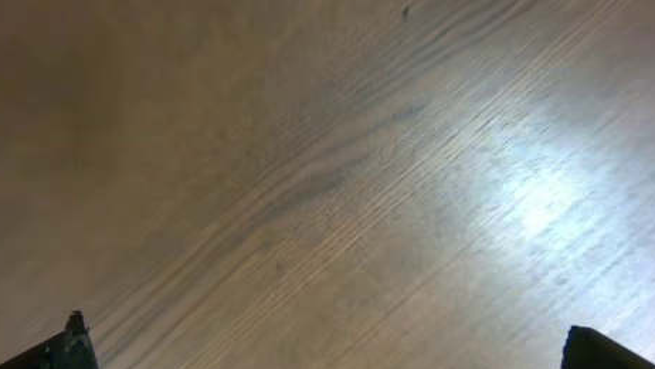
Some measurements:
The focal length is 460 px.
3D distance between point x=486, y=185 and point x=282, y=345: 13.1 cm
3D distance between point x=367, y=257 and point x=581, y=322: 14.4 cm
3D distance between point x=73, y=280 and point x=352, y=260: 12.8 cm
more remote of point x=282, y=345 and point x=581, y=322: Point x=581, y=322
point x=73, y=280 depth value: 20.0 cm
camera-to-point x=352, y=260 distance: 22.8 cm
